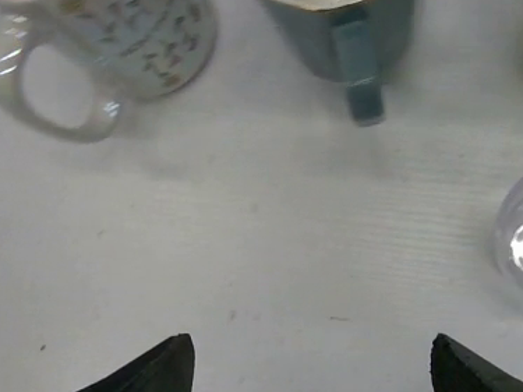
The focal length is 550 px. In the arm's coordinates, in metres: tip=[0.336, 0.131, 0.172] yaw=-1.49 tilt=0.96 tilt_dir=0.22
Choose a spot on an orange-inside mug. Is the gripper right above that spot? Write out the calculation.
Orange-inside mug: at (101, 10)
Going straight down, the gripper lands at: (367, 321)
Error right in the image: about -0.109 m
Error up in the image: about 0.140 m
Image right, in the arm's axes = (cos(yaw), sin(yaw)) = (cos(-1.49), sin(-1.49)) = (0.081, -0.997)
Image up, in the arm's axes = (-sin(yaw), cos(yaw)) = (0.997, 0.081)
Move = error right * image right + error up * image up = -0.109 * (0.081, -0.997) + 0.140 * (0.997, 0.081) = (0.131, 0.120) m
Goal = tip + move = (0.336, 0.131) + (0.131, 0.120) = (0.467, 0.251) m
Distance to move = sqrt(0.131^2 + 0.120^2) = 0.178 m
Lined up (within 0.02 m)? 0.178 >= 0.02, so no
